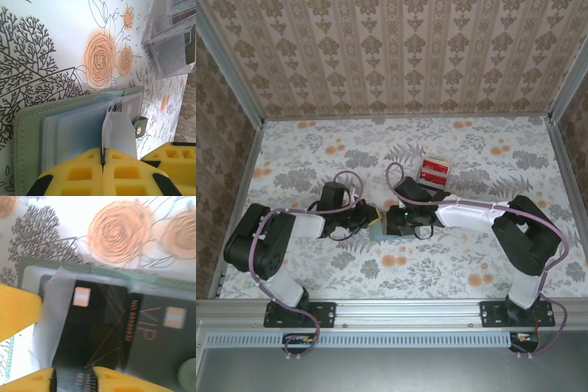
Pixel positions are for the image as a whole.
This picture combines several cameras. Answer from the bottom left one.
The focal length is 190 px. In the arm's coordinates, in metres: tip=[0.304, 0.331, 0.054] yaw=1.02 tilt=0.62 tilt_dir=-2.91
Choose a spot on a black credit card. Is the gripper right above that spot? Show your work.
Black credit card: at (94, 333)
Spot straight below the gripper: (93, 359)
Error right in the picture ~ 0.000 m
Error up in the picture ~ 0.017 m
Picture right, in the arm's axes = (cos(yaw), sin(yaw)) = (cos(1.02), sin(1.02)) = (0.523, 0.852)
Picture up, in the arm's axes = (-sin(yaw), cos(yaw)) = (-0.852, 0.523)
Move = error right * picture right + error up * picture up = 0.000 * (0.523, 0.852) + 0.017 * (-0.852, 0.523) = (-0.014, 0.009) m
New position = tip + move = (0.304, 0.331) + (-0.014, 0.009) = (0.290, 0.340) m
Distance to move = sqrt((-0.014)**2 + 0.009**2) = 0.017 m
Lined up (within 0.02 m)? 0.017 < 0.02, so yes
